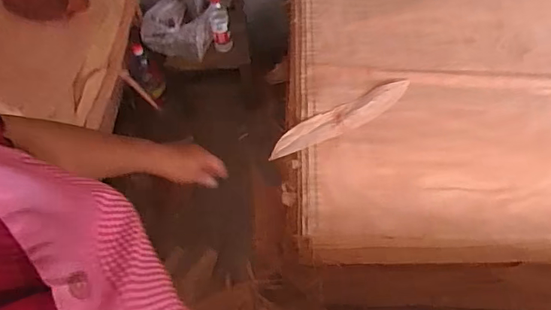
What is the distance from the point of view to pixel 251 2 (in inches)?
71.78

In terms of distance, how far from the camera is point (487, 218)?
1051 mm

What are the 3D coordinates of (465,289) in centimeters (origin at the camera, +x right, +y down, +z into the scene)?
(55.7, 39.7, 124.8)

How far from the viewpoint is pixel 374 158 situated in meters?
1.110

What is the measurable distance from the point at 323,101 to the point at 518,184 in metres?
0.550

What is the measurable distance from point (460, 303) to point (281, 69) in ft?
3.629

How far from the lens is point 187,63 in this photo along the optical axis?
5.460ft

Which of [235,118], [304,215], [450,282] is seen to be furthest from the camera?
[235,118]

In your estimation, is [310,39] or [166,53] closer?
[310,39]

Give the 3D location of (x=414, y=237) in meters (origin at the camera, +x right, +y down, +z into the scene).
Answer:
(0.345, 0.204, 1.056)

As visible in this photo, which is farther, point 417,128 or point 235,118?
point 235,118

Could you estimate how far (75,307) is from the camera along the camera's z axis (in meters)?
0.248

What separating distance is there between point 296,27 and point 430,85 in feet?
1.528

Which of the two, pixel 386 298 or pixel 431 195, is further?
pixel 386 298

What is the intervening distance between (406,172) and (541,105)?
1.431 feet

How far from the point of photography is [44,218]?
10.93 inches

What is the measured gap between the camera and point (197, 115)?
1.926 metres

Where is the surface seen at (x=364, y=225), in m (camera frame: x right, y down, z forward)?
(0.221, 0.176, 1.066)

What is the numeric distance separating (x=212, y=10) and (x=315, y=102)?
1.990 ft

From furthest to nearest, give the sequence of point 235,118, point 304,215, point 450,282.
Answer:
point 235,118 > point 450,282 > point 304,215

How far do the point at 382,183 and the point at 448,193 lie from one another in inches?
6.64

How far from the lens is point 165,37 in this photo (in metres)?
1.557

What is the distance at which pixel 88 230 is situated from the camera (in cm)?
30.7
